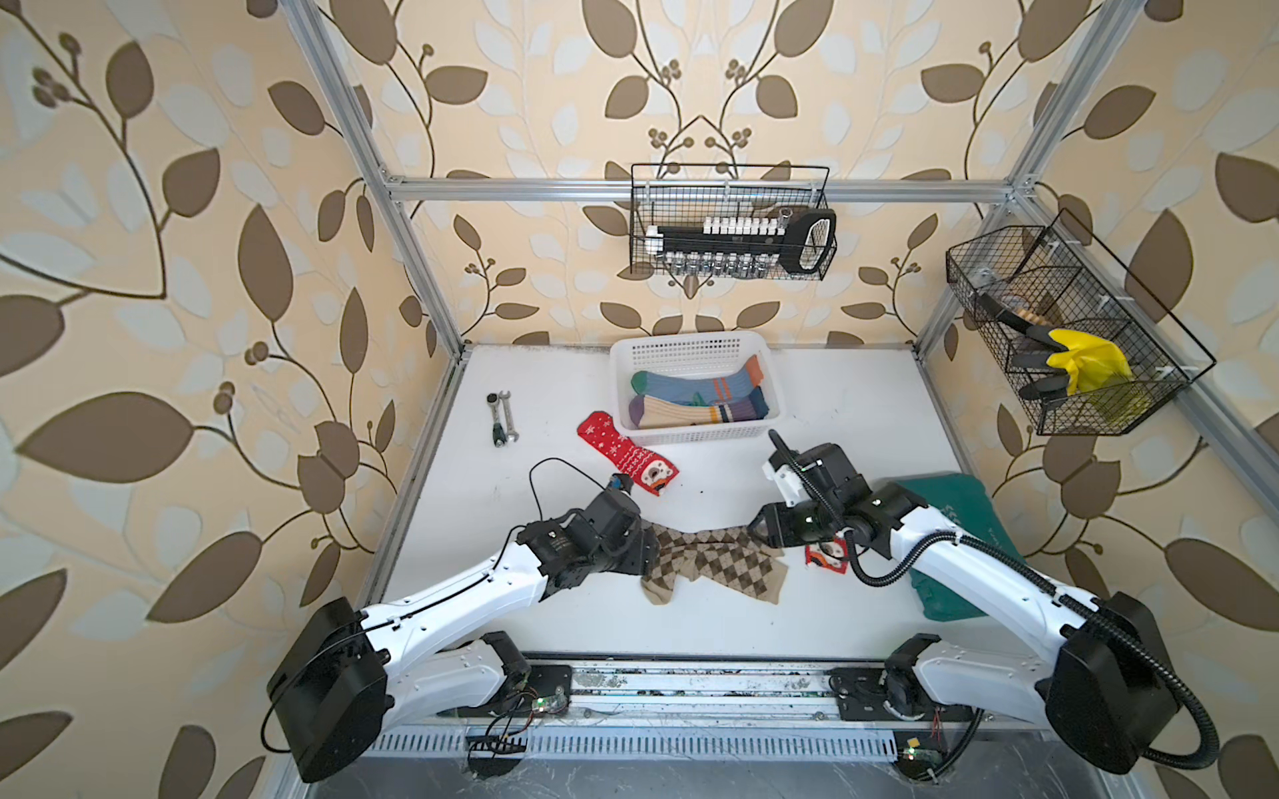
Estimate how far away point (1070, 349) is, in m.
0.67
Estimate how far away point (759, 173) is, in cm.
92.8
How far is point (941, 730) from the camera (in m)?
0.72
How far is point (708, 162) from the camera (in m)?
0.91
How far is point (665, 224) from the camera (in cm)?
97.8
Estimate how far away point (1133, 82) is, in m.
0.72
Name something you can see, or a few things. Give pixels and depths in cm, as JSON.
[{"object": "blue striped sock", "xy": [749, 375], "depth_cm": 110.0}, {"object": "white plastic basket", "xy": [665, 388], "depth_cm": 112.5}, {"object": "black tool in basket", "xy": [1053, 384], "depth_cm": 64.7}, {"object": "green handled ratchet wrench", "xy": [500, 437], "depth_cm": 104.5}, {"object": "silver wrench", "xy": [504, 397], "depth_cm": 113.0}, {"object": "black socket set holder", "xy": [805, 238], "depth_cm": 85.1}]
